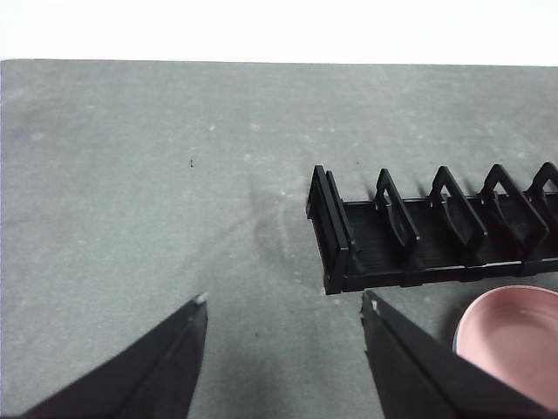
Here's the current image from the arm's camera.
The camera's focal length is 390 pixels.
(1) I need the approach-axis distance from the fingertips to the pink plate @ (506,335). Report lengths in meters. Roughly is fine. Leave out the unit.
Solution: 0.23
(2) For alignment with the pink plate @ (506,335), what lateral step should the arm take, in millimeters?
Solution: right: 222
